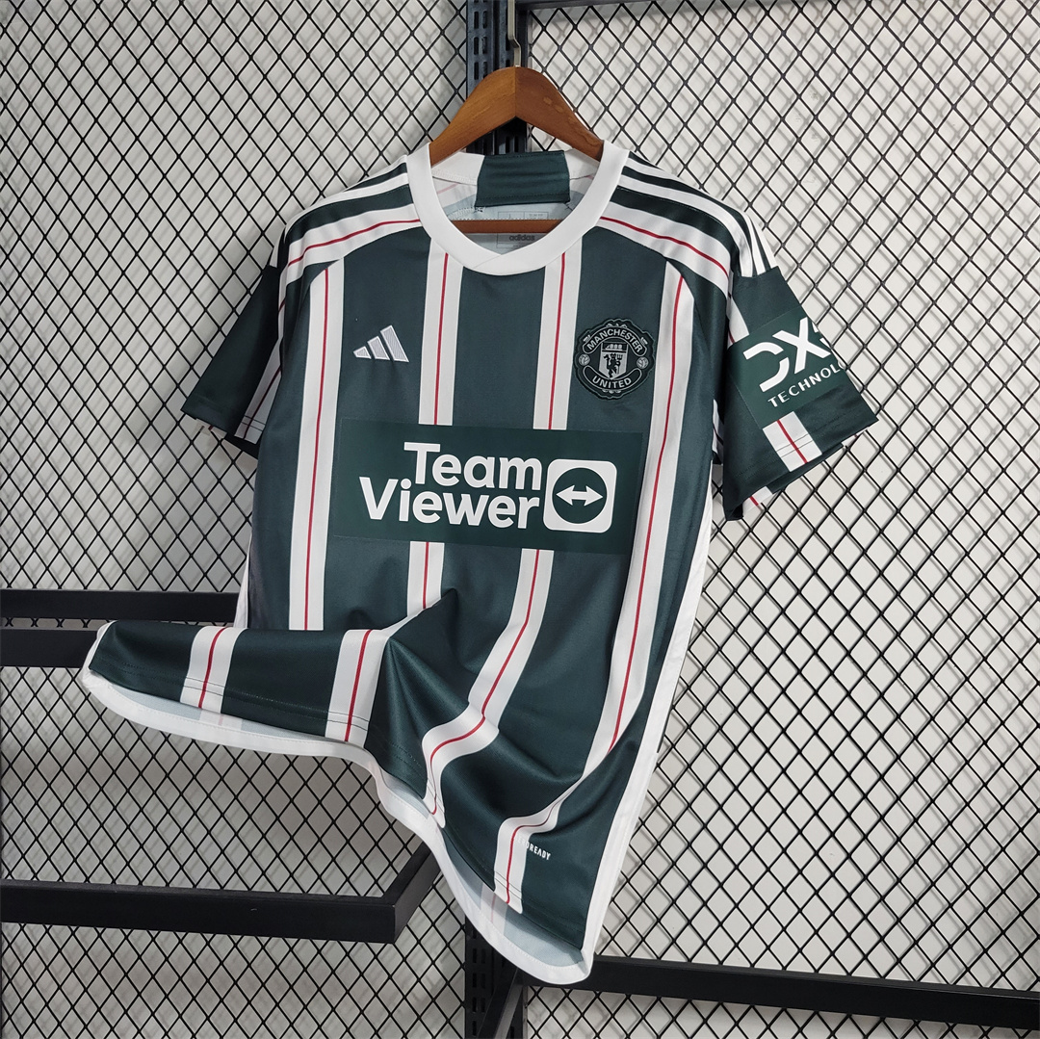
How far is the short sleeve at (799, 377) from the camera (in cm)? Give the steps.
Endpoints: (737, 269), (737, 518)
Physical size ≈ 23.5 cm
Size in the image = 518 − 269 = 249 px
Focal length ≈ 1040 px
Depth = focal length × physical size ÷ size in the image = 1040 × 23.5 ÷ 249 = 98.2 cm
